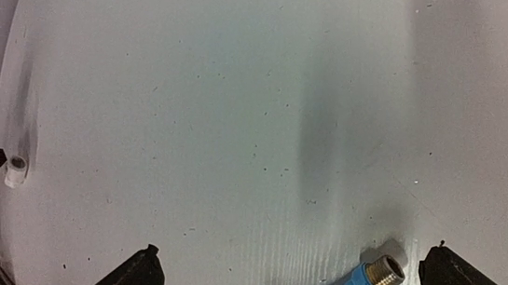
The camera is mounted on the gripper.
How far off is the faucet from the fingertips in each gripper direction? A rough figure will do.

right 43 mm, down 71 mm, forward 39 mm

